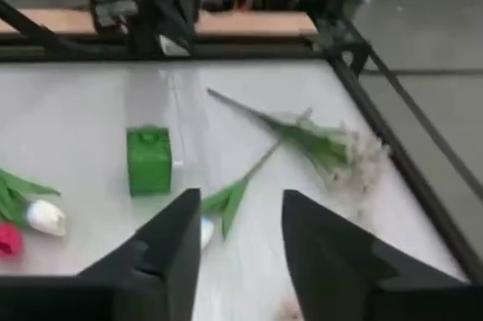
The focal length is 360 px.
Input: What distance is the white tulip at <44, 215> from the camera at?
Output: It's about 38.8 centimetres away.
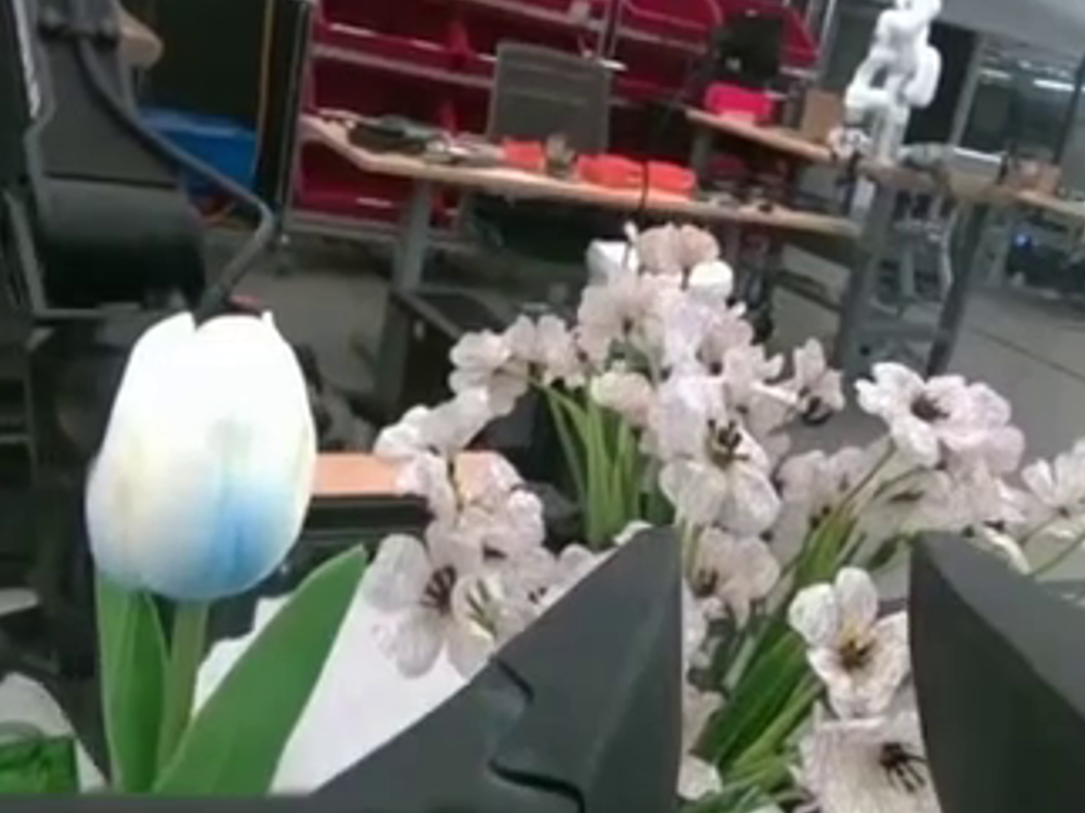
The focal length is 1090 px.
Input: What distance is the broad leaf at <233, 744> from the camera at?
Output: It's about 16.1 centimetres away.
